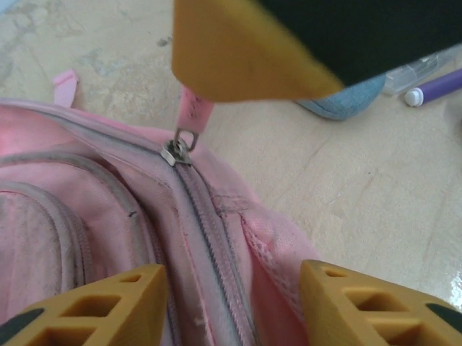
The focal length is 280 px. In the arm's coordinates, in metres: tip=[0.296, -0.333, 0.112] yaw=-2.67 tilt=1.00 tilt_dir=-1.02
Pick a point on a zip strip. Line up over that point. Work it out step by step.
Zip strip: at (209, 238)
Spot straight below the gripper: (230, 273)
Gap right in the image ≈ -0.005 m
Gap up in the image ≈ 0.008 m
Image right, in the arm's axes = (cos(yaw), sin(yaw)) = (cos(-2.67), sin(-2.67)) = (-0.891, -0.454)
Image up, in the arm's axes = (-sin(yaw), cos(yaw)) = (0.454, -0.891)
Move = gap right · image right + gap up · image up = -0.005 · (-0.891, -0.454) + 0.008 · (0.454, -0.891) = (0.008, -0.005) m
Target = tip + move = (0.296, -0.333) + (0.008, -0.005) = (0.304, -0.338) m
Length of the move = √(0.008² + (-0.005)²) = 0.009 m
Lined up before moving (within 0.02 m)? 0.009 < 0.02, so yes
